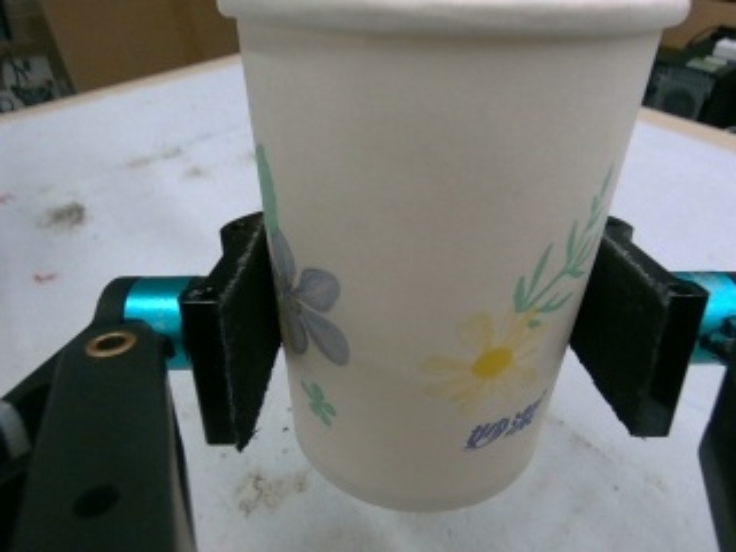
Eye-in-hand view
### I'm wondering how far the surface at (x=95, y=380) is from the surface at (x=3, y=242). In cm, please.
25.7 centimeters

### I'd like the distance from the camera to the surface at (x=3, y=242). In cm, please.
26.3 centimeters

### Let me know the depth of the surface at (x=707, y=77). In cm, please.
122.2 centimeters

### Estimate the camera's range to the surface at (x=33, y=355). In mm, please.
201 millimeters

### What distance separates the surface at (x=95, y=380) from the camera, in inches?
2.4 inches

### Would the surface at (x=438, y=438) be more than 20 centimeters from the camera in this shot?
No

